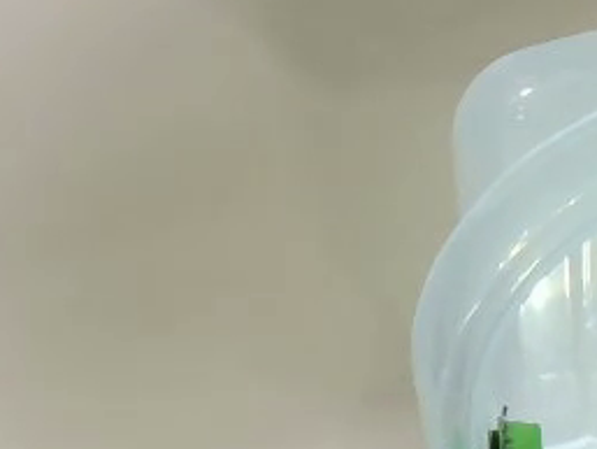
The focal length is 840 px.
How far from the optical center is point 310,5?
344mm

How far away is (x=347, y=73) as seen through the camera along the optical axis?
356 millimetres

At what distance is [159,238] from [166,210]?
0.049 feet

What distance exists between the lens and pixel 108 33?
1.155 ft

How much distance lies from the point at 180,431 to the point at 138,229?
0.393 ft

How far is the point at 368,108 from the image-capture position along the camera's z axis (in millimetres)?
362

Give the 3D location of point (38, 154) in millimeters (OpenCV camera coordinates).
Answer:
(-121, -33, 377)

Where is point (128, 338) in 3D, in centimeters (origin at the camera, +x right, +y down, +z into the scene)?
(-8.6, 5.6, 41.7)

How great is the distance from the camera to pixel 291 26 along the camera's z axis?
34.8 centimetres

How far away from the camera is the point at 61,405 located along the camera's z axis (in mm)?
438

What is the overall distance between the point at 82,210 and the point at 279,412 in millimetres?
146

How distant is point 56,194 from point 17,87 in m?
0.053

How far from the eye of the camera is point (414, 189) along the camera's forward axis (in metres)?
0.377

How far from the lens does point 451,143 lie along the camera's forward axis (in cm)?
36.3

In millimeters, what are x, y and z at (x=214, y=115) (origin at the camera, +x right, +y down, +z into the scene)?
(-37, -48, 366)

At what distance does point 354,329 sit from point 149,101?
14.7 centimetres

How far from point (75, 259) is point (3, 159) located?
60 millimetres

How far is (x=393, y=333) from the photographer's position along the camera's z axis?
41.0 cm
